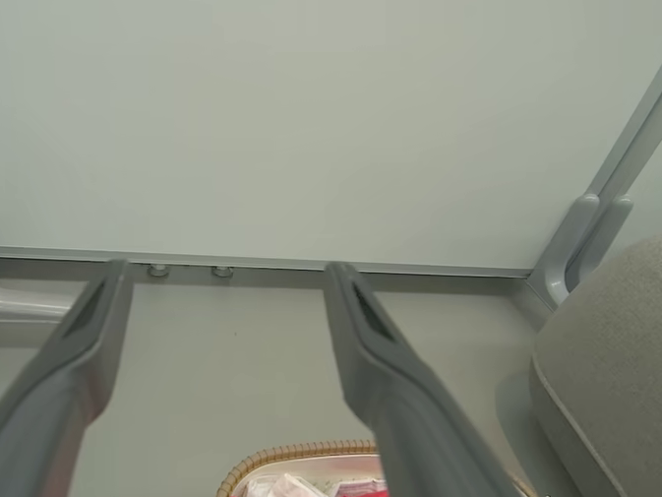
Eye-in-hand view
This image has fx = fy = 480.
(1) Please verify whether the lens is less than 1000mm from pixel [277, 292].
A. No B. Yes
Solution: B
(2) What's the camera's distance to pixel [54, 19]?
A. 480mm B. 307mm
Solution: A
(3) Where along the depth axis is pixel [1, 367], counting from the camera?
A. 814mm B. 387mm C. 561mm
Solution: C
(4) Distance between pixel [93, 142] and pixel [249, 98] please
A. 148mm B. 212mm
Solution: B
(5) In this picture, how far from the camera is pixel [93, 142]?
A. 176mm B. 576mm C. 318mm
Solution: B
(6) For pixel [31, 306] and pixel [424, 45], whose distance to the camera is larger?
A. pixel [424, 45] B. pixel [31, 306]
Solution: A
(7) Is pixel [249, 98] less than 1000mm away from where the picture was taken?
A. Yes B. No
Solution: A
